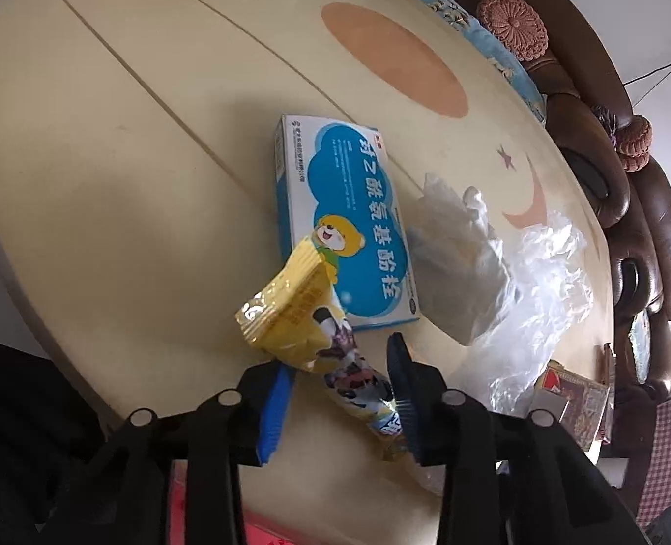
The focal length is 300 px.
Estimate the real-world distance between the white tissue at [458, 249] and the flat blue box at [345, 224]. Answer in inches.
2.0
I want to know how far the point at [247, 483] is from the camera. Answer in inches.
4.1
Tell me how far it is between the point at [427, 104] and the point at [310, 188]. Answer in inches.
8.0
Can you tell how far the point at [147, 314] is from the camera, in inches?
4.2
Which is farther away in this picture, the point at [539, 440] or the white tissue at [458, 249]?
white tissue at [458, 249]
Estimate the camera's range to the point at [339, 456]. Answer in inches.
5.0
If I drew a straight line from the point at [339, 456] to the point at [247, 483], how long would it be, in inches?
1.8
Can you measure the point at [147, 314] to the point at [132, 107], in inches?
4.6
